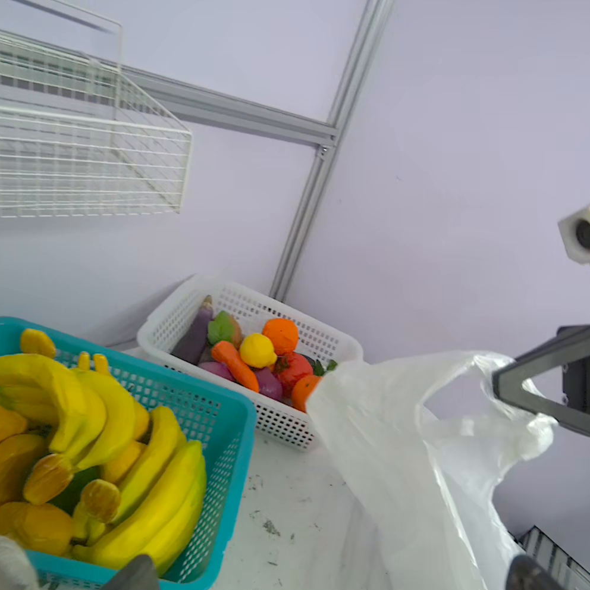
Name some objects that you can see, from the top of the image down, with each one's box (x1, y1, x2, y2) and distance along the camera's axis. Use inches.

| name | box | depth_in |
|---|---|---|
| white plastic basket | [137, 275, 363, 450] | 25.0 |
| purple eggplant | [171, 296, 213, 364] | 26.9 |
| yellow banana | [20, 329, 57, 359] | 18.7 |
| orange carrot | [211, 341, 259, 393] | 26.8 |
| purple eggplant | [255, 368, 284, 401] | 26.4 |
| yellow banana | [76, 370, 136, 469] | 16.9 |
| yellow banana | [23, 382, 106, 504] | 15.1 |
| yellow banana | [112, 406, 186, 524] | 19.2 |
| yellow banana | [77, 441, 203, 569] | 15.3 |
| yellow banana | [99, 441, 145, 485] | 17.8 |
| yellow banana | [138, 457, 206, 576] | 16.7 |
| yellow banana | [80, 479, 121, 523] | 15.1 |

